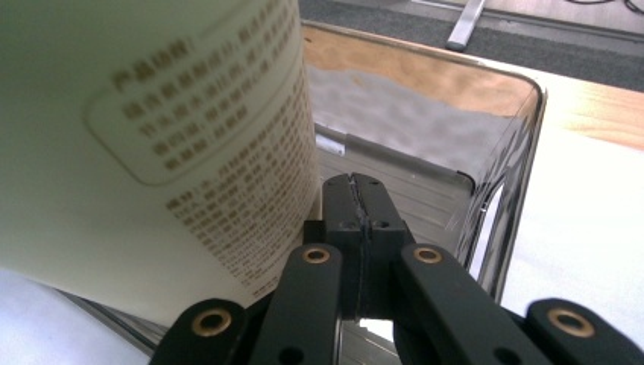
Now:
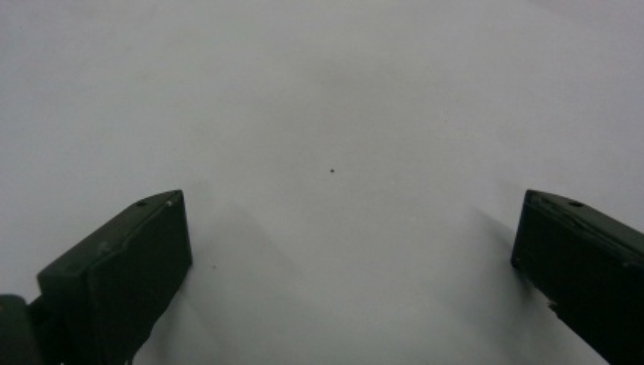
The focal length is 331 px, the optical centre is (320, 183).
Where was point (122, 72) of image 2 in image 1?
out of view
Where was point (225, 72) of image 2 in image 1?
out of view
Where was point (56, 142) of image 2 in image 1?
out of view
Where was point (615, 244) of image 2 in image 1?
on the gripper
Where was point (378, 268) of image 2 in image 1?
out of view
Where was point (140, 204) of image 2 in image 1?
on the gripper
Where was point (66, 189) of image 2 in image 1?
out of view
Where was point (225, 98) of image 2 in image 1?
out of view
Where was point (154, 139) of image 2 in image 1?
out of view
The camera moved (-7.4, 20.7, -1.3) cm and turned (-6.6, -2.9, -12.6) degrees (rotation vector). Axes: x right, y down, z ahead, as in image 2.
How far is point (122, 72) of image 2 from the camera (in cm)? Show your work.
In image 1: out of view, so can't triangulate
Depth ≈ 12.8 cm
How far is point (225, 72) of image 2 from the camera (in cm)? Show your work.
In image 1: out of view, so can't triangulate
Depth ≈ 12.7 cm
